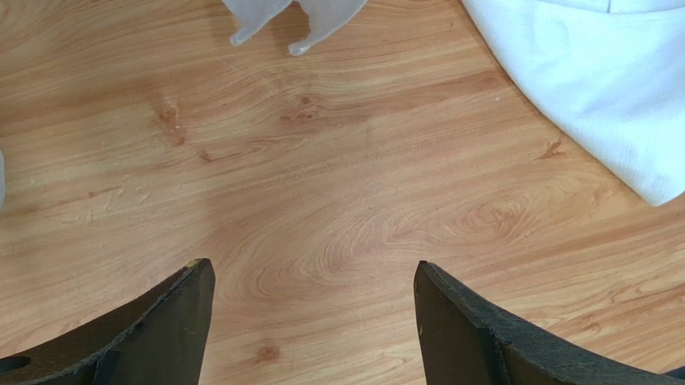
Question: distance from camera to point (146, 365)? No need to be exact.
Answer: 9 cm

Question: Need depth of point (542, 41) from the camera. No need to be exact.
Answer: 39 cm

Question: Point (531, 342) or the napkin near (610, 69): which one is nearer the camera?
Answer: point (531, 342)

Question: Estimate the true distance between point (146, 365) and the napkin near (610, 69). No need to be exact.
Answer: 42 cm

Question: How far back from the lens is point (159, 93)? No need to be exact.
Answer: 32 cm

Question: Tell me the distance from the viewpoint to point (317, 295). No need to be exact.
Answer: 35 cm

